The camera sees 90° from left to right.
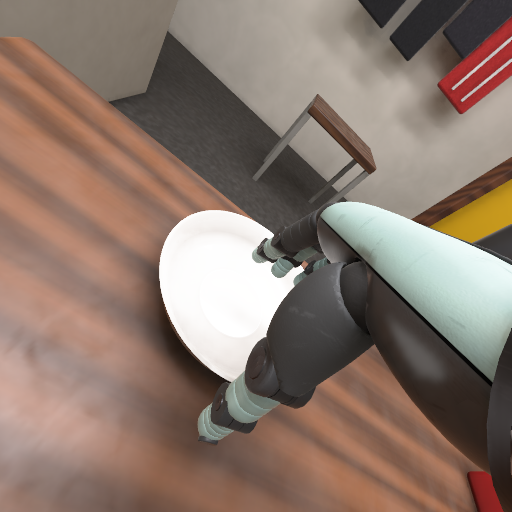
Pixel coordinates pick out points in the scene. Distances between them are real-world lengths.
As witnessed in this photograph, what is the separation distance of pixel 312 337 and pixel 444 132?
330.4cm

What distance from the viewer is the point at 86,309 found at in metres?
0.187

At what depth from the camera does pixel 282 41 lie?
2375mm

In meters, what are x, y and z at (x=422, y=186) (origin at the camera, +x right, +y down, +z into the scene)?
(1.884, -0.786, 2.872)

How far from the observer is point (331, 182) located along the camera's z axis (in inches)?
88.05

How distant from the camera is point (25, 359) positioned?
15.4 cm

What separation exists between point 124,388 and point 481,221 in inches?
36.61

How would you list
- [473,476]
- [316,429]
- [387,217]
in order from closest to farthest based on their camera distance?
[387,217]
[316,429]
[473,476]

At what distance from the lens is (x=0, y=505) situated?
122mm

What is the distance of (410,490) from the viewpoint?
0.287 meters

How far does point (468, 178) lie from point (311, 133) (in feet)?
5.715

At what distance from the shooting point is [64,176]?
9.17 inches

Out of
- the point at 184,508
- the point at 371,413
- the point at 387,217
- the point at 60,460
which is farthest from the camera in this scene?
the point at 371,413

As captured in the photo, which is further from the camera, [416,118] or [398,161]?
[398,161]

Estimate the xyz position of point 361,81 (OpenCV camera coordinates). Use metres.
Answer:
(1.006, -1.663, 2.420)

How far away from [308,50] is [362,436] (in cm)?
299.8

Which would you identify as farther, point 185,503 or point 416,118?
point 416,118

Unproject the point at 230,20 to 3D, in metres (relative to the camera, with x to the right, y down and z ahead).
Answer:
(-0.238, -2.198, 2.370)

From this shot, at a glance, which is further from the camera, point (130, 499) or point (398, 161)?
point (398, 161)

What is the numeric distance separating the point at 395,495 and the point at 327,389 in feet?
0.404

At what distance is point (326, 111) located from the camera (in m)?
1.689

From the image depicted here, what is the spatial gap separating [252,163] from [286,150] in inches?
33.85

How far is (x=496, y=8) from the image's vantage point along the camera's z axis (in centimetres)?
178.1
